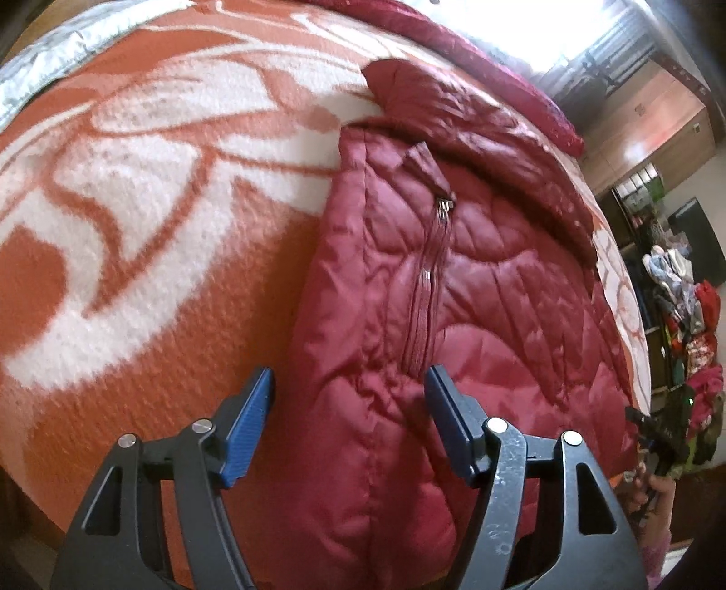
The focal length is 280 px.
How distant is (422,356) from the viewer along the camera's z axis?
0.432 ft

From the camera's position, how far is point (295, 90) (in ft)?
0.86

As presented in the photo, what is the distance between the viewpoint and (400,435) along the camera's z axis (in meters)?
0.10

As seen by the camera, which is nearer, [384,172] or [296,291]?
[296,291]

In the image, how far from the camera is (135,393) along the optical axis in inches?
4.06

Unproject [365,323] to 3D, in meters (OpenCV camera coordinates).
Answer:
(0.007, 0.012, 0.122)

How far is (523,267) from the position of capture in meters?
0.21

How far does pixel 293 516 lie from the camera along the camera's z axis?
83 mm

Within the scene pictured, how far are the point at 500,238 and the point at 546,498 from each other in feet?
0.69

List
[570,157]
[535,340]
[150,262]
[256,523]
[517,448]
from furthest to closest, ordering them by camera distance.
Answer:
[570,157]
[535,340]
[150,262]
[256,523]
[517,448]

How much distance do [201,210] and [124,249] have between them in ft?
0.19

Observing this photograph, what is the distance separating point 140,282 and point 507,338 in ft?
0.76

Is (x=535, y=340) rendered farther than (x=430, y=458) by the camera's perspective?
Yes

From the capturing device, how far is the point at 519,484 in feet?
0.16

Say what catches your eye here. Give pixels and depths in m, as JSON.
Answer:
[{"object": "dark red quilted puffer jacket", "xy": [454, 282], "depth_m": 0.169}]

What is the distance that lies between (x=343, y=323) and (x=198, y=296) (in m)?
0.08

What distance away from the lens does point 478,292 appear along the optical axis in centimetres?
17.3

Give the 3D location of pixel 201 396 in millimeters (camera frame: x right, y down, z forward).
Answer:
(-72, 49, 117)
